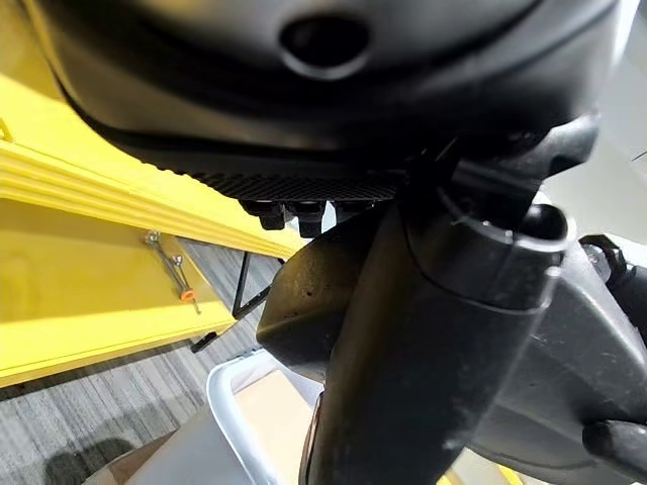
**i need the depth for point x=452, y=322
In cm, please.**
I'd estimate 6.3cm.

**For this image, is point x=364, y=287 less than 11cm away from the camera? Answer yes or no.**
yes

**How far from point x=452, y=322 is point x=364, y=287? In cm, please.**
approx 2.2cm

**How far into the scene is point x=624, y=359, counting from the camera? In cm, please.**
Somewhere near 10.0cm.

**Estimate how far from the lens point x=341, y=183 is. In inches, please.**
Estimated at 2.9in.

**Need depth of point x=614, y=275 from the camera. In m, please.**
0.168m.

